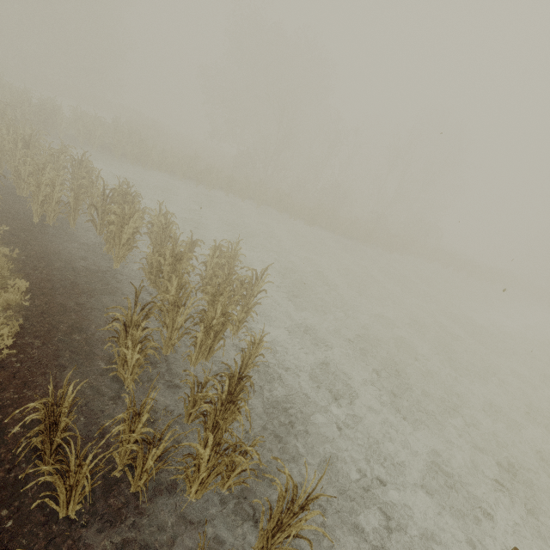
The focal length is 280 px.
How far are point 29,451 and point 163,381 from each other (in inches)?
85.1

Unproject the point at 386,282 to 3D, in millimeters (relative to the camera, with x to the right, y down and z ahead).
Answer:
(7461, 490, 18438)

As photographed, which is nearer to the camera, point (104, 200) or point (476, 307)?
point (104, 200)

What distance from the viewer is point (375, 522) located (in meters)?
4.97

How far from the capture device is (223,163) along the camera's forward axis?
3400 centimetres

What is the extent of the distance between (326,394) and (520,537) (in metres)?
4.85

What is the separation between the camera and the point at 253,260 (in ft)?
43.1

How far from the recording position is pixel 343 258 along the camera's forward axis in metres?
19.5

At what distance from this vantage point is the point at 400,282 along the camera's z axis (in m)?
19.7

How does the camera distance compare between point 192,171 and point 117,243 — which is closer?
point 117,243

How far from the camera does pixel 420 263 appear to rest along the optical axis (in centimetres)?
2872

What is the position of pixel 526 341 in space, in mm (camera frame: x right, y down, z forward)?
(17453, 4624, 19094)

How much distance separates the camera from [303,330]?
9523 mm

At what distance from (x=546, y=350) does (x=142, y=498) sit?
25.9m

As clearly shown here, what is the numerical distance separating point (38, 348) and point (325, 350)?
7291 millimetres

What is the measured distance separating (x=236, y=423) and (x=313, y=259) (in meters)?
12.5

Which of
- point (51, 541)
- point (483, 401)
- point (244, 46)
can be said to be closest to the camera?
point (51, 541)

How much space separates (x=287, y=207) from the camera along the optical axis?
924 inches

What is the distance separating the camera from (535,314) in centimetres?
2855

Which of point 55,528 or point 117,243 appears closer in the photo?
point 55,528

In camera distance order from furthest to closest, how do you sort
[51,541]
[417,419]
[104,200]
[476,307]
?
[476,307]
[104,200]
[417,419]
[51,541]
